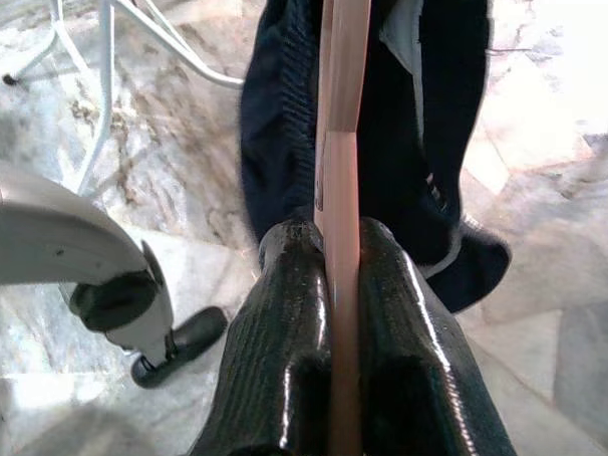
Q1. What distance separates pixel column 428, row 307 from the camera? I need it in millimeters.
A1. Roughly 63 mm

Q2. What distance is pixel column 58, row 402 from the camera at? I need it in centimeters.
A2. Roughly 71.7 cm

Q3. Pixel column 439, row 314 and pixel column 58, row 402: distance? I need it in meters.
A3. Roughly 0.851 m

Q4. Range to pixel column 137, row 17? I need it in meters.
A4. Roughly 0.677 m

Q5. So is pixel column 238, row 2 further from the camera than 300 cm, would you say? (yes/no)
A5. No

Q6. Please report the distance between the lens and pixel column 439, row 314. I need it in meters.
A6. Roughly 0.063 m

